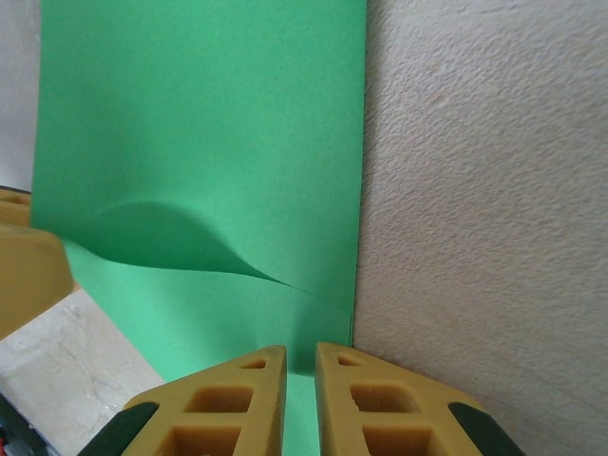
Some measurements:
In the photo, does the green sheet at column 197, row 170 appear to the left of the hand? Yep
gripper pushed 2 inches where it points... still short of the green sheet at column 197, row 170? Nope
